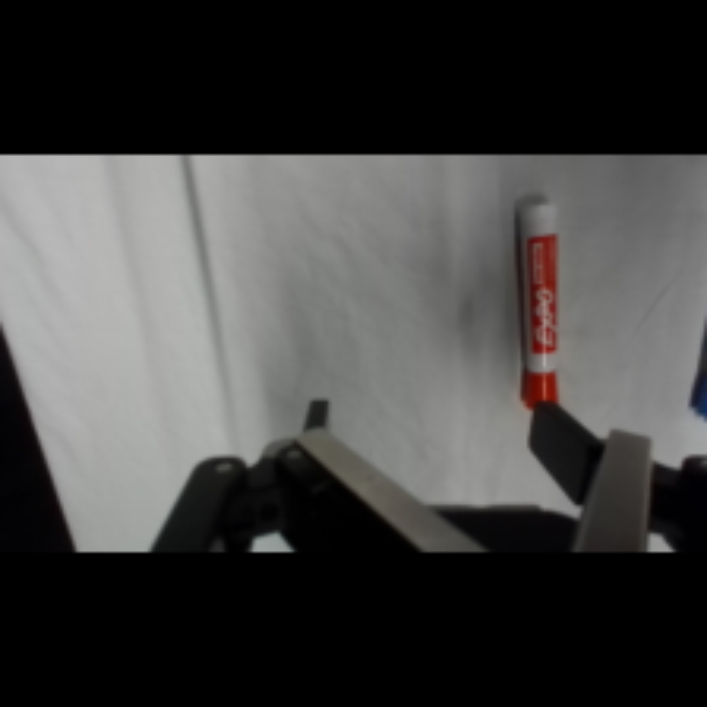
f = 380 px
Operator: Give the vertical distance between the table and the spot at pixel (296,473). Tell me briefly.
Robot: Its height is 14.6cm.
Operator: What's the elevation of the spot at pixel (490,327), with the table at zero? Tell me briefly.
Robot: It's 0.0cm up.
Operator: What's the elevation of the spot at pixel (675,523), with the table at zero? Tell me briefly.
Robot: Its height is 13.9cm.
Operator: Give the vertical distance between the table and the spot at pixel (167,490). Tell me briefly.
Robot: It's 0.0cm up.
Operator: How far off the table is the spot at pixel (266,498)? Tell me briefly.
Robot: Its height is 14.5cm.
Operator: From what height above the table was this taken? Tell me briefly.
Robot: It's 23.2cm up.
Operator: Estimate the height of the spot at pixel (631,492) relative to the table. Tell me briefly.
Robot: It's 15.3cm up.
